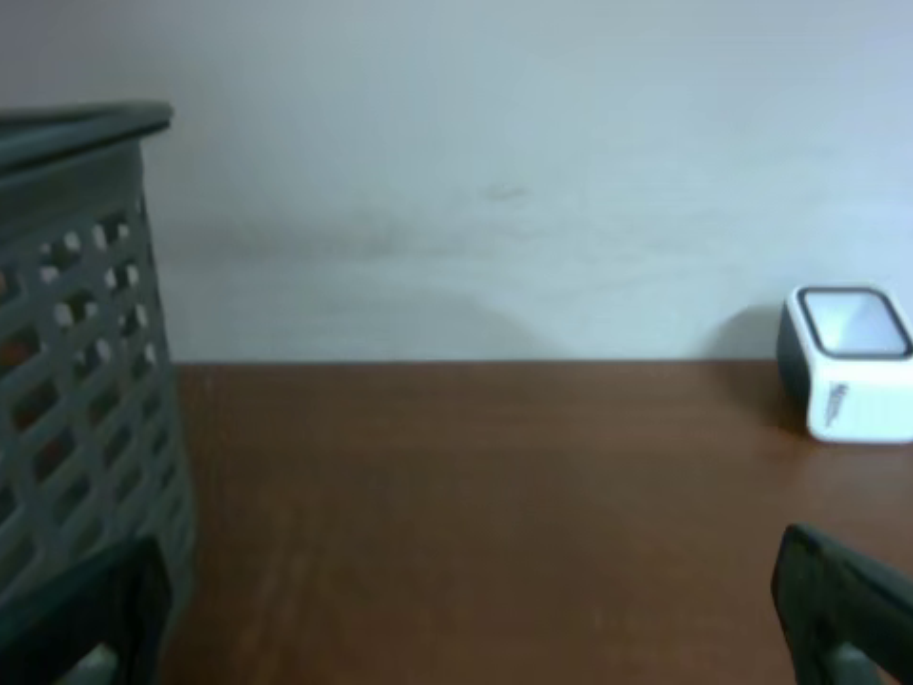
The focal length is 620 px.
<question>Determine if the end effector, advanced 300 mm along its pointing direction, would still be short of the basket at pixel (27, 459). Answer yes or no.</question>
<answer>no</answer>
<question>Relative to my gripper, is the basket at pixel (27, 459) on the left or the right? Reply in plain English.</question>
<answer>Aligning the TCP with the basket at pixel (27, 459) requires a shift to the left.</answer>
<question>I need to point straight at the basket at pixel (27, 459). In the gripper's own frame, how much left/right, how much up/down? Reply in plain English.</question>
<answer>The in-plane displacement from the gripper axis to the basket at pixel (27, 459) amounts to 160 mm to the left and 61 mm down.</answer>
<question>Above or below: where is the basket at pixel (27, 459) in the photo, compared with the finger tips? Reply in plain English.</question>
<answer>In the photo, the basket at pixel (27, 459) is above the finger tips.</answer>
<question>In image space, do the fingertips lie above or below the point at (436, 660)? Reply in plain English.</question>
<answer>The fingertips appear above the point at (436, 660) in the camera image.</answer>
